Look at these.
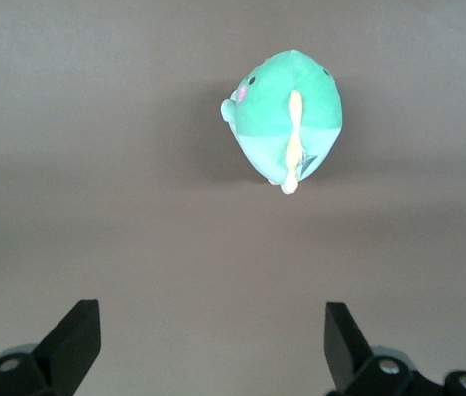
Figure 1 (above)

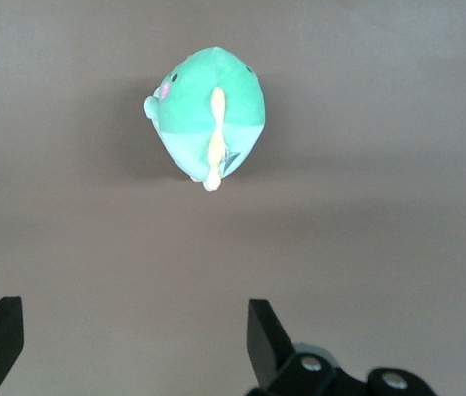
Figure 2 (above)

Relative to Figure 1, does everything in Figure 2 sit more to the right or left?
left
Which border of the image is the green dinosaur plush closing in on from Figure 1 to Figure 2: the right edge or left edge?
left edge
